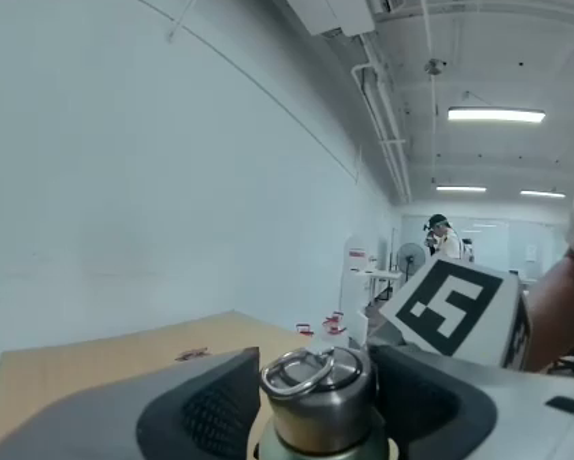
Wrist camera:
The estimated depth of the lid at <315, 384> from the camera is 3 in.
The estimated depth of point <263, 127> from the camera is 50 in.
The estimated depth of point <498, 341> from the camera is 2 in.
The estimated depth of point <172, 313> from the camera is 33 in.
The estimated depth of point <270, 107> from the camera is 52 in.
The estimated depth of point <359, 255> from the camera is 96 in.
